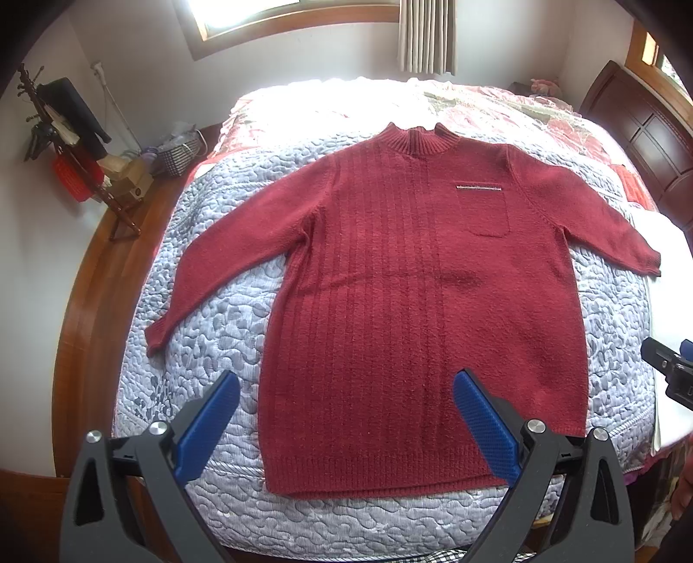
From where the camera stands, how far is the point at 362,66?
3.982 feet

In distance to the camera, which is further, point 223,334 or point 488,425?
point 223,334

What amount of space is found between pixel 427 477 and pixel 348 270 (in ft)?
0.98

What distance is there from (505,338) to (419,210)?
233 mm

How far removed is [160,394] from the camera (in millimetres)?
389

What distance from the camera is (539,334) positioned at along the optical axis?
300mm

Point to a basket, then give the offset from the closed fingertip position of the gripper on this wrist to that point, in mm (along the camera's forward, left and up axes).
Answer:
[175, 154], offset (1368, 1300, 1092)

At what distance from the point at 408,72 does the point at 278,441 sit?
1.90 metres

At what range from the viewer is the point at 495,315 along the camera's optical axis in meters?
0.32

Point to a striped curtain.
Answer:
(427, 34)

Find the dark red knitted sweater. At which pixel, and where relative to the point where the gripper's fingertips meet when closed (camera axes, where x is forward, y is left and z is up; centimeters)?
[412,312], offset (20.1, -8.4, 1.1)

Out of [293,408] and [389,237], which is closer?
[293,408]

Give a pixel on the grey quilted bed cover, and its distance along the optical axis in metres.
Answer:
[208, 328], 0.343 metres

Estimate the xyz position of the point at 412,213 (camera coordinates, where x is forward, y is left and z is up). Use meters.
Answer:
(0.399, -0.105, 0.128)

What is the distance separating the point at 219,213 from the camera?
44.4 centimetres

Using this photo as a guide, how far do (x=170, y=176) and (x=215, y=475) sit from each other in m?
2.25

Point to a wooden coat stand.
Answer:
[108, 197]

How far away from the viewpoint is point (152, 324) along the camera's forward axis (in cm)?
45.3

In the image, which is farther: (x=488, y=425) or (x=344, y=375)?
(x=344, y=375)

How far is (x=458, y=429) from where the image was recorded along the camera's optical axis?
0.27 meters

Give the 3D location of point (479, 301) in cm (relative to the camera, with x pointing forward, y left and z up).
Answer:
(32.9, -18.0, -1.1)

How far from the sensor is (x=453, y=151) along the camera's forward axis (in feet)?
1.33
